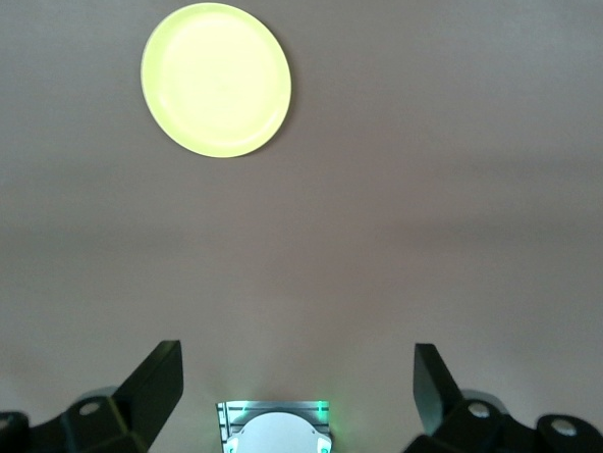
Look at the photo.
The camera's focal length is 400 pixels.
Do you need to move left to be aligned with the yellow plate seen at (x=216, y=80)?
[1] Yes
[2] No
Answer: 1
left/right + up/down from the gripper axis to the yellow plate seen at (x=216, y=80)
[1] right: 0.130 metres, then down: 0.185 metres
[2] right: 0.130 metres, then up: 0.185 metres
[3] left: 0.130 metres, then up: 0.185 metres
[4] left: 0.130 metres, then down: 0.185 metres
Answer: 3
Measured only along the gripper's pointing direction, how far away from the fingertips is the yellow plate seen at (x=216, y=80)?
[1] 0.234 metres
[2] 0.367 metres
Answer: 2
